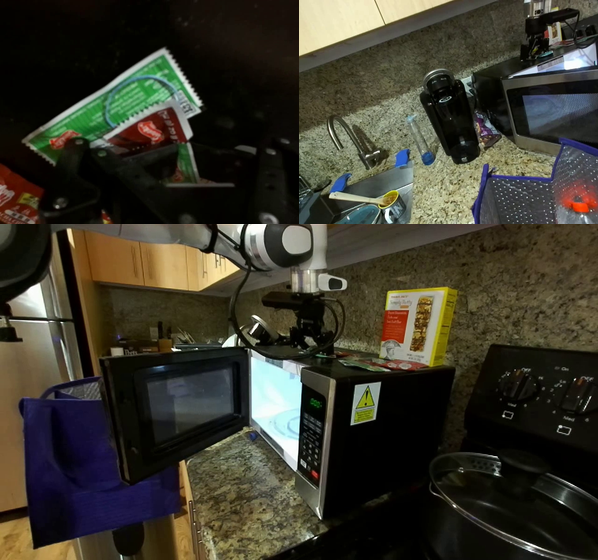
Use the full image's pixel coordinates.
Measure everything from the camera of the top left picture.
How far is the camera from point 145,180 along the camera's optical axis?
0.095m

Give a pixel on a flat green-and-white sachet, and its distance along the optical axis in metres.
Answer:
[77,121], 0.122 metres

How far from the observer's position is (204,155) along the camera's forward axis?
13.2 centimetres

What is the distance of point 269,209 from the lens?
0.076m

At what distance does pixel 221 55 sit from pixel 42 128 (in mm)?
101

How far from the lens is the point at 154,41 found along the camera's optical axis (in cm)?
10.5

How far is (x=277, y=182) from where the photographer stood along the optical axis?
0.308 ft

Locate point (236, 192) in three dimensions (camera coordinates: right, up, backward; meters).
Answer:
(0.032, -0.030, -0.088)

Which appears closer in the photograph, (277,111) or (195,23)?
(195,23)

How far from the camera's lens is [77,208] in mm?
81

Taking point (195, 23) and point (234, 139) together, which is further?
point (234, 139)

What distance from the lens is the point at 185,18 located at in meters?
0.102

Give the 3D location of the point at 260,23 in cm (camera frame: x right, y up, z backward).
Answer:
(5.0, 4.1, -10.8)

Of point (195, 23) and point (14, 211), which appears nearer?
point (195, 23)

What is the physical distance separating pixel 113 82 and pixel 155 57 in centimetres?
2.4

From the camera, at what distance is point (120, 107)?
12.2 cm

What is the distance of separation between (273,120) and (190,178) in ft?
0.197

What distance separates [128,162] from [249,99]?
0.075 meters
